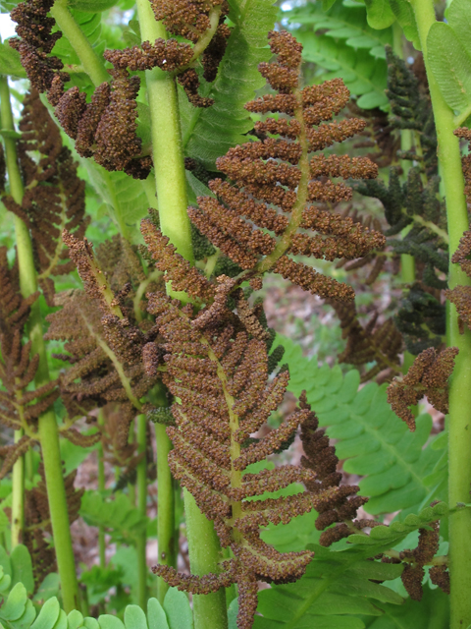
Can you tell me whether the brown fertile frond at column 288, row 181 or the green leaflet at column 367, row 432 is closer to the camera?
brown fertile frond
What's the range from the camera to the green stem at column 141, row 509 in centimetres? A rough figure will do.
31
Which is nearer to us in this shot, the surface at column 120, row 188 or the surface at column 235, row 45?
surface at column 235, row 45
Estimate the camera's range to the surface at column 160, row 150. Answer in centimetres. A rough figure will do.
18
